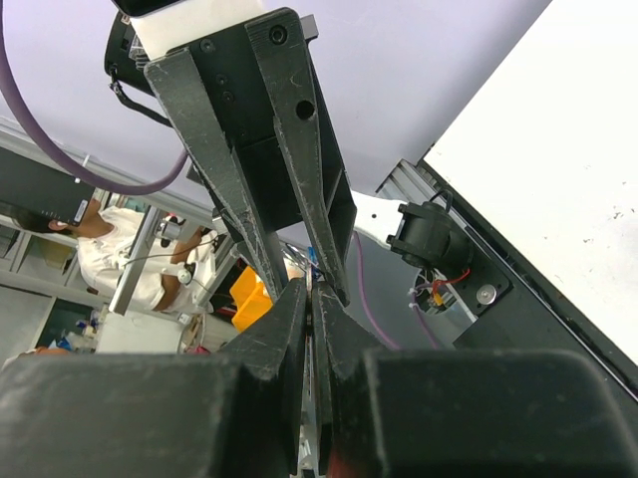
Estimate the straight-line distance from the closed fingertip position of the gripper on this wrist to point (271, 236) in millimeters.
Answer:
37

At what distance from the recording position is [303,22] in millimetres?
176

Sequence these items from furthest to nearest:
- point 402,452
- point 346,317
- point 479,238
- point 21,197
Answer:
point 21,197 > point 479,238 > point 346,317 > point 402,452

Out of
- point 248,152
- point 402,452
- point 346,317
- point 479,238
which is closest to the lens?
point 402,452

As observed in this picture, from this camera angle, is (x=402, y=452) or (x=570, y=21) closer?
(x=402, y=452)

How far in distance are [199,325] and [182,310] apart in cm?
113.3

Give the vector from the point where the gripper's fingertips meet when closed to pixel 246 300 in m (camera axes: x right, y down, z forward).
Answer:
(-0.180, 0.145, 0.878)

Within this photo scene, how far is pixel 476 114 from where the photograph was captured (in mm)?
707

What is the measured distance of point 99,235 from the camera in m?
1.460

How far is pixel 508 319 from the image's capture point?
1.717 ft

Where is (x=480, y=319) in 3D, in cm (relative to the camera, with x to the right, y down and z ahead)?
(23.4, 11.6, 55.6)

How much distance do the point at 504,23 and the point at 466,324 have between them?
56.6cm

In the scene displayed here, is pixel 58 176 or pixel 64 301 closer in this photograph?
pixel 58 176

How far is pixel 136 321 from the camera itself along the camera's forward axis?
272.7cm

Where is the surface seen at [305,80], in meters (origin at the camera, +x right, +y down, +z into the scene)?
(-0.005, -0.065, 0.162)

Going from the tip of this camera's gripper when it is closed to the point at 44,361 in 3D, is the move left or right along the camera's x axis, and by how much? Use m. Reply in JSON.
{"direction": "left", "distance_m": 0.020}

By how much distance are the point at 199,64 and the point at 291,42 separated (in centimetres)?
3.9

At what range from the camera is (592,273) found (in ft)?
1.512

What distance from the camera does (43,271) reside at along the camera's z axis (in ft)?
8.542

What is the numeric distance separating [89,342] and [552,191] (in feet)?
9.352

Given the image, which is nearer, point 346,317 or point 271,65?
point 346,317

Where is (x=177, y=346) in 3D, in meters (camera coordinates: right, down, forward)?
(-0.981, 0.766, 2.760)

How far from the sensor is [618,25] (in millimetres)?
548

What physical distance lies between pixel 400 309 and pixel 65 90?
2.132ft

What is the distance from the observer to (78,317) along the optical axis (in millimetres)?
2779

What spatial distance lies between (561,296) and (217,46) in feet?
1.621

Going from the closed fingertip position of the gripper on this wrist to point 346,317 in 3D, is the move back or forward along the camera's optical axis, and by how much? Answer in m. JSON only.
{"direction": "back", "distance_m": 0.047}
